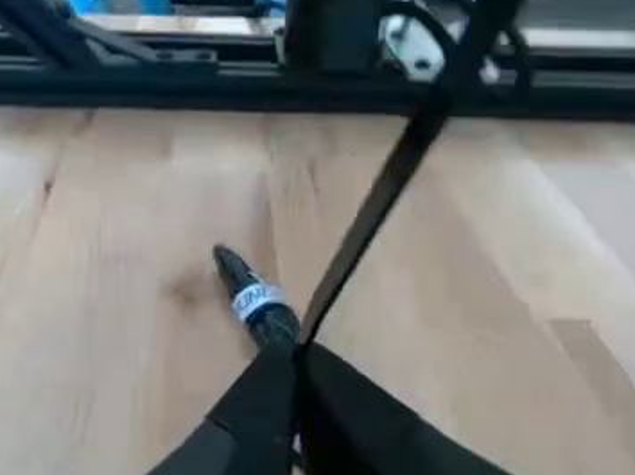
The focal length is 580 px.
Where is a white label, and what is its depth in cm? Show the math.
Pixel: (255, 296)
Endpoints: (233, 309), (281, 289)
Apparent size = √((281 - 233)² + (309 - 289)²) = 52 px
True size ≈ 1.8 cm
Depth = focal length × true size / apparent size = 580 × 1.8 / 52 = 20.1 cm
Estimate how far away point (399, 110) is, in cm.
32.7
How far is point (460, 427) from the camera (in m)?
0.159
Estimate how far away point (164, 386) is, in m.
0.168
